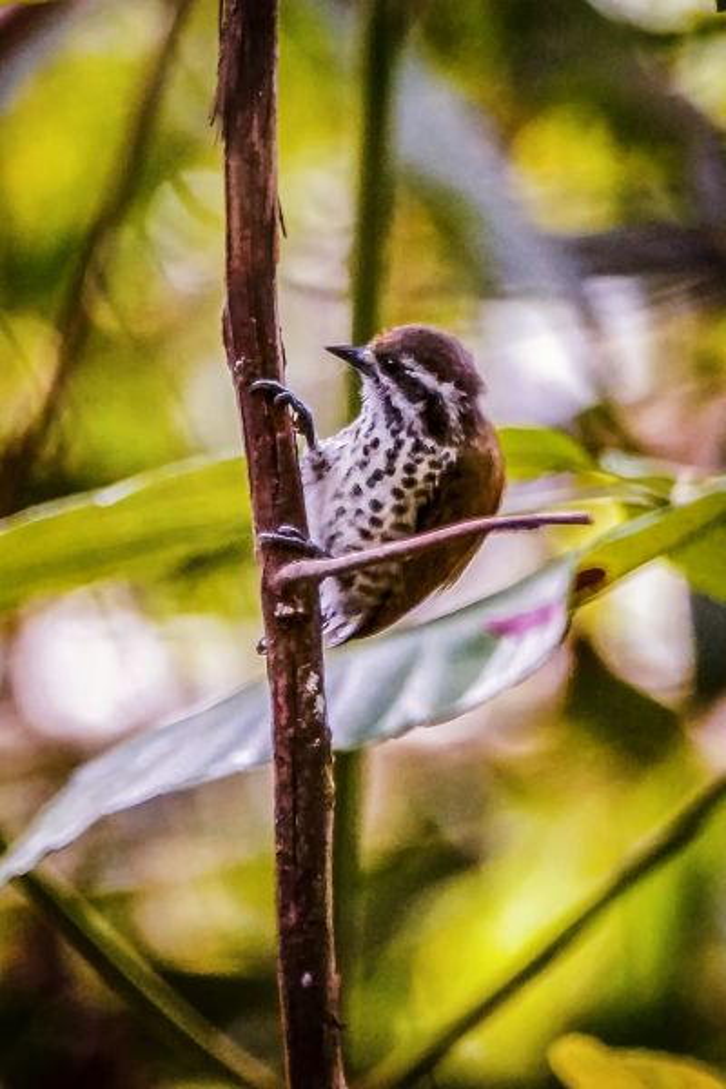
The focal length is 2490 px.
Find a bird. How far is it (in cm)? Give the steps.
Location: (400, 474)
Opposite edges: (363, 634), (429, 325)
Apparent size = √((429 - 363)² + (634 - 325)²) = 316 px
True size ≈ 8.3 cm
Distance = focal length × true size / apparent size = 2490 × 8.3 / 316 = 65.4 cm
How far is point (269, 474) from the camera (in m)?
0.48
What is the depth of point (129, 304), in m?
0.84
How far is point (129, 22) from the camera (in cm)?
85.3
